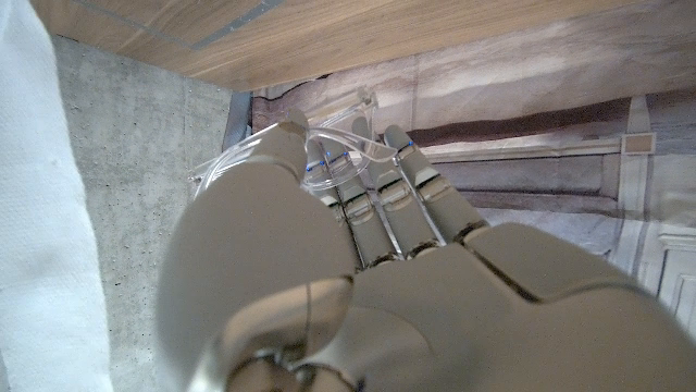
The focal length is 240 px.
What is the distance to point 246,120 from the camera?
2.820 ft

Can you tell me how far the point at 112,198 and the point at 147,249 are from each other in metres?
0.159

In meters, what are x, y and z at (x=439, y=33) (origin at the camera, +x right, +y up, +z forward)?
(0.171, 0.272, 0.424)

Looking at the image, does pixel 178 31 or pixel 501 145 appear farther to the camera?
pixel 178 31

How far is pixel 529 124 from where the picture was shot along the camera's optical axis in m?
0.386

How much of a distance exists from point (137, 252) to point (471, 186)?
2.860ft

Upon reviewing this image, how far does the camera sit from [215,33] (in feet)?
1.569

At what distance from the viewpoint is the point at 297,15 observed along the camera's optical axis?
0.403 metres

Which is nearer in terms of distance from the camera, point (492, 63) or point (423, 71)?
point (492, 63)

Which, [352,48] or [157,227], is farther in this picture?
[157,227]

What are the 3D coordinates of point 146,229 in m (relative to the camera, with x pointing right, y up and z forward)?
(-0.572, -0.072, 0.705)

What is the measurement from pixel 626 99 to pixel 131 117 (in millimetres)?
1005

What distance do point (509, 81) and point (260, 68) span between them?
0.563 m

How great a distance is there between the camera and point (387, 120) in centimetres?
54.7

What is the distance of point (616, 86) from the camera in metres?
0.329

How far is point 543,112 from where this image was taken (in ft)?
1.235

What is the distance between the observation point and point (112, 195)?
0.638 metres
